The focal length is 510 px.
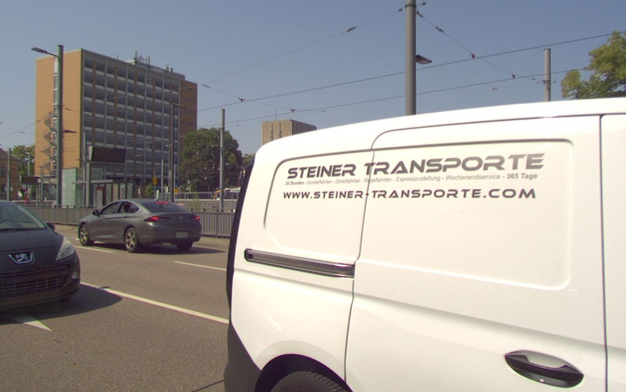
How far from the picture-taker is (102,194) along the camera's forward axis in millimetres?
43705

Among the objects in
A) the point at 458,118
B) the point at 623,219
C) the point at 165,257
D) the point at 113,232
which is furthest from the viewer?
the point at 113,232

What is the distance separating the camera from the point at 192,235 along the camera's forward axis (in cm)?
1249

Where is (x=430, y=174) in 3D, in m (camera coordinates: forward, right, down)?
(1.94, 0.45, -0.08)

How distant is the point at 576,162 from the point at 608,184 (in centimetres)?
14

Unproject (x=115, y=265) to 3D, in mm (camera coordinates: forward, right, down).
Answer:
(11098, -4307, 1467)

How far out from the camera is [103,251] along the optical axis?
14328mm

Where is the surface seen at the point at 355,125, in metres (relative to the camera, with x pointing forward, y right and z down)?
(2.35, 0.19, -0.32)

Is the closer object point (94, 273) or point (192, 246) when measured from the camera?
point (94, 273)

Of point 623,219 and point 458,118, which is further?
point 458,118

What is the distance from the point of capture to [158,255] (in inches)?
499

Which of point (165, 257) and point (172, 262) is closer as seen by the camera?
point (172, 262)

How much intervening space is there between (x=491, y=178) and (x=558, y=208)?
31cm

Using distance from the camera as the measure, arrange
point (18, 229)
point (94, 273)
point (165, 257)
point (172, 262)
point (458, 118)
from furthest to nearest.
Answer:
point (165, 257)
point (172, 262)
point (94, 273)
point (18, 229)
point (458, 118)

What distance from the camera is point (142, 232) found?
13.3 m

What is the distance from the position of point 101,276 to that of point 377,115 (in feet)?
27.9

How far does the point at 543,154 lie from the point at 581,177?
0.14 meters

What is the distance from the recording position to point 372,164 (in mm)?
2241

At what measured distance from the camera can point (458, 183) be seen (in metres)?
1.86

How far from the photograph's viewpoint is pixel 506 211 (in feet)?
5.87

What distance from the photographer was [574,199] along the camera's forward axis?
65.5 inches

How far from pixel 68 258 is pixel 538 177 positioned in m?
6.52

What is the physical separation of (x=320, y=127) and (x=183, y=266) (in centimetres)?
901
